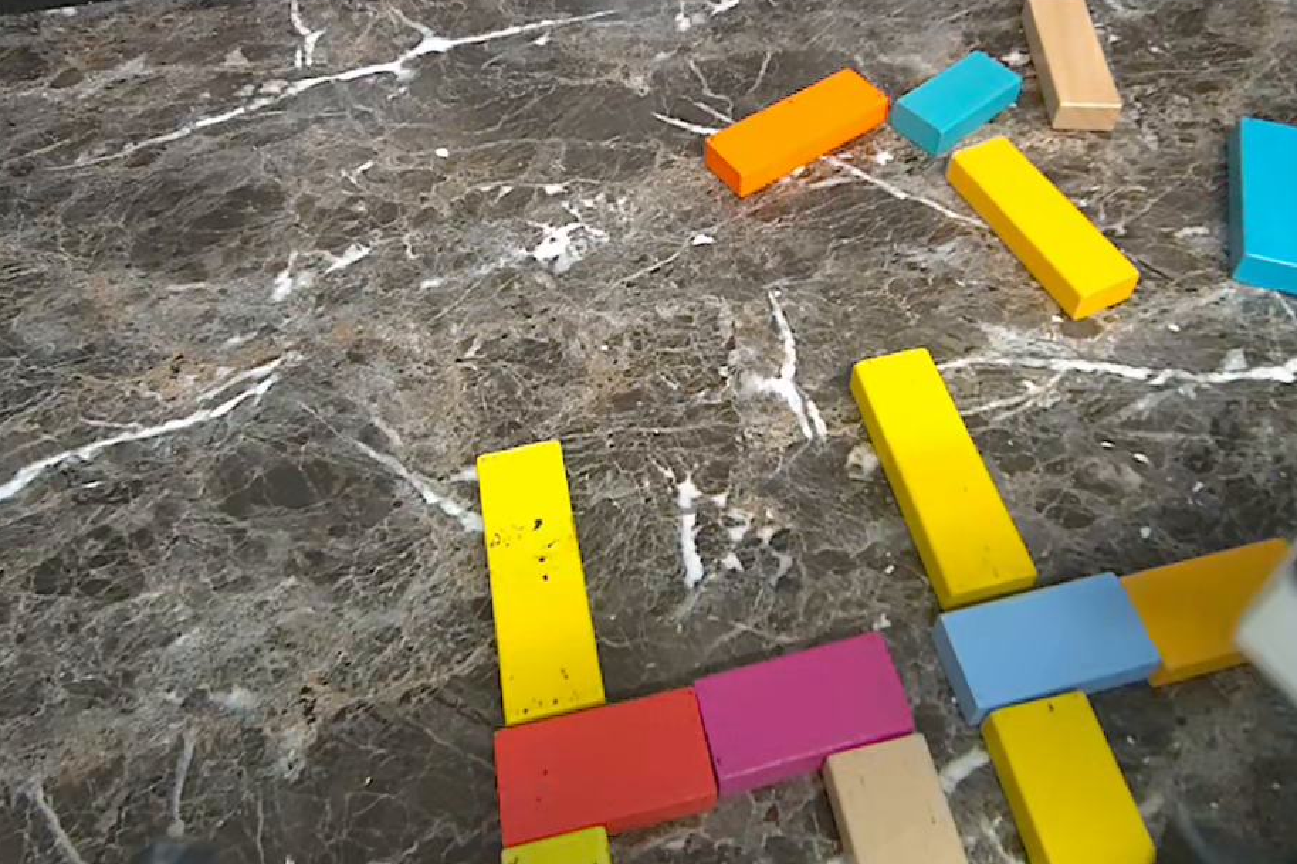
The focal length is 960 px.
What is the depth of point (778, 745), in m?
0.273
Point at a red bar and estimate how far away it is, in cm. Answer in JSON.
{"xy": [615, 766], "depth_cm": 26.9}
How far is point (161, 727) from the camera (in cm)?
29.2
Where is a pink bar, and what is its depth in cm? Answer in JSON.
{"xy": [823, 701], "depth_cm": 28.0}
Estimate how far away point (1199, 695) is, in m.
0.295
